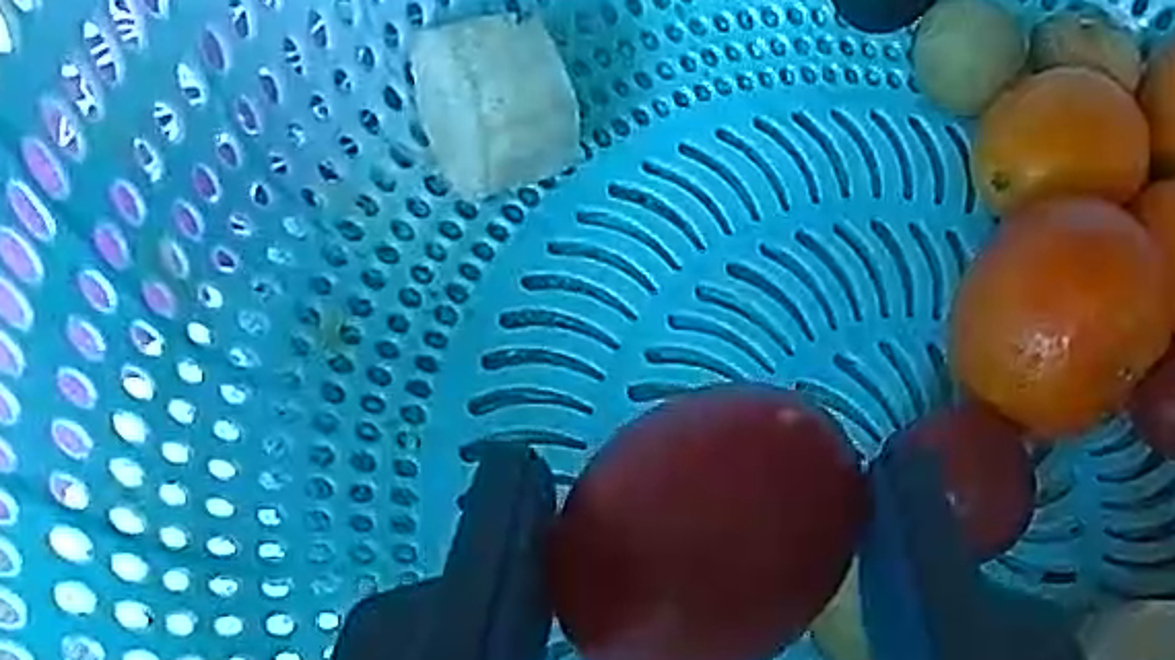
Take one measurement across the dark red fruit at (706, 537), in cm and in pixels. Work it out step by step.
True size: about 2.6 cm
Endpoints: (634, 421), (778, 651)
Size in the image = sqrt((778 - 634)^2 + (651 - 421)^2) = 271 px
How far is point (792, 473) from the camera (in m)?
0.115
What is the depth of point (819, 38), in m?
0.260
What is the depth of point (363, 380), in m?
0.208
